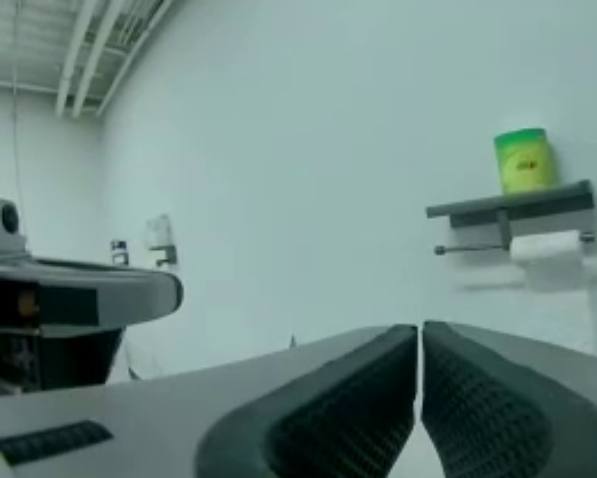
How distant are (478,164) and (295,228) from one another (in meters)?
0.605

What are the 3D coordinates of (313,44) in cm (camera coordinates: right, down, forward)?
(1.6, -56.2, 93.9)

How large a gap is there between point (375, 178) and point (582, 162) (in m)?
0.467

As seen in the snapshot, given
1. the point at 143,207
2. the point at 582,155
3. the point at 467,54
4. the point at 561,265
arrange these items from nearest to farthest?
the point at 582,155 → the point at 561,265 → the point at 467,54 → the point at 143,207

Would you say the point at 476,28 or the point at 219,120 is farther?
the point at 219,120

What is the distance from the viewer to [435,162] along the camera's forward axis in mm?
669

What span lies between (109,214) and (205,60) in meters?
2.405

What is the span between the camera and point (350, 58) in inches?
32.52

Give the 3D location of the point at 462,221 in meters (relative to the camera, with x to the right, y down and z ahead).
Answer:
(0.318, -0.025, 0.638)

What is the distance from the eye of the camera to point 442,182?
66.5 centimetres

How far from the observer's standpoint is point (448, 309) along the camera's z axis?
69.6cm

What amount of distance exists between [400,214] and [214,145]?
0.969 meters

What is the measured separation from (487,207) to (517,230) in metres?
0.109

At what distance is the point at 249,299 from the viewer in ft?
4.426

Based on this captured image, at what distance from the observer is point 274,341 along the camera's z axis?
4.099ft

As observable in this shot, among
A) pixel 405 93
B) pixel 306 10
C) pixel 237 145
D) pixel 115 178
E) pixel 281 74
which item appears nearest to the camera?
pixel 405 93

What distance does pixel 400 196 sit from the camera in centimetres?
75.4

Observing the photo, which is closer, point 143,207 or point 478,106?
point 478,106

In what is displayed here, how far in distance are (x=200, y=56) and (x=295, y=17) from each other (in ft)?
2.461

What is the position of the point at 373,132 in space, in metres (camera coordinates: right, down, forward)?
(0.170, -0.253, 0.794)

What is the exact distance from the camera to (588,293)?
464mm

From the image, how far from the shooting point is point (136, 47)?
2.329m

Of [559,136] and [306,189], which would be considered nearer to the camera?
[559,136]
